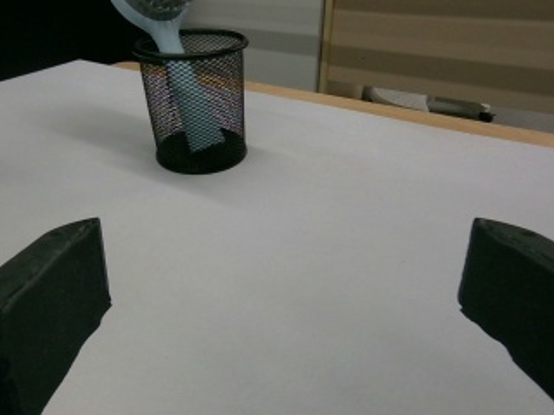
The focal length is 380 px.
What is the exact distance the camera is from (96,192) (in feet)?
0.93

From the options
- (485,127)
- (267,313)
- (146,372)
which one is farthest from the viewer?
(485,127)

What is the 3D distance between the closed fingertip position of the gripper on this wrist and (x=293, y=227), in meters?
0.14

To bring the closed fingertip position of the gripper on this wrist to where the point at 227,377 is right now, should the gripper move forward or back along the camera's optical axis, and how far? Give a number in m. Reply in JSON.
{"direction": "forward", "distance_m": 0.053}

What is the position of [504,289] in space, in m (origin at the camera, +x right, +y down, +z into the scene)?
(0.046, 0.017, 0.080)

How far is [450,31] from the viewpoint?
1252 mm

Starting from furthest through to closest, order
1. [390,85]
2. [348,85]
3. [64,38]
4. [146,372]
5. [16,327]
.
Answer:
[348,85] → [390,85] → [64,38] → [146,372] → [16,327]

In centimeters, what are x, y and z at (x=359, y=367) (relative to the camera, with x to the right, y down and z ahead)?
(3.7, 7.2, 17.3)

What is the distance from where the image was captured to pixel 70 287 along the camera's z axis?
0.242 feet

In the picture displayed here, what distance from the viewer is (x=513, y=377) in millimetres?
172

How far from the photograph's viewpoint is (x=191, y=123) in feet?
0.94

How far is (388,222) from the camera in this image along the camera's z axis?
264mm

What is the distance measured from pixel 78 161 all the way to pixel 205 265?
18.6cm

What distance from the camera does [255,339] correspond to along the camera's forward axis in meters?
0.18

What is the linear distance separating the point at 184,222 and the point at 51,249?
187mm

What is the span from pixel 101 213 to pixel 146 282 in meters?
0.08

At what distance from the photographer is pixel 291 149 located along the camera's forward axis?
352 millimetres

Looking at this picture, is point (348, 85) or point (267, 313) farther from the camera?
point (348, 85)

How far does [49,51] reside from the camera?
1010 millimetres

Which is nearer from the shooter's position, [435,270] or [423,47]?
[435,270]

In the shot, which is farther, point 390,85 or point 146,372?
point 390,85

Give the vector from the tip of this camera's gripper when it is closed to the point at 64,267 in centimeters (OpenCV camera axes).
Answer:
(-4.3, 0.6, -4.1)

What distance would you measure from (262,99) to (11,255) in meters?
0.33

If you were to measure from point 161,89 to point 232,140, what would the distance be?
0.07 metres

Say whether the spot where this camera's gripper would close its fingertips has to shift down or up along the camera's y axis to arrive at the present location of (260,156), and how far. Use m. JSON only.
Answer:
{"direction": "up", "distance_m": 0.053}

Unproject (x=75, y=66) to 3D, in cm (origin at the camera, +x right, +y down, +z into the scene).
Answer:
(-32.9, -23.1, 58.8)

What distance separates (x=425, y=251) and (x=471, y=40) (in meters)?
1.26
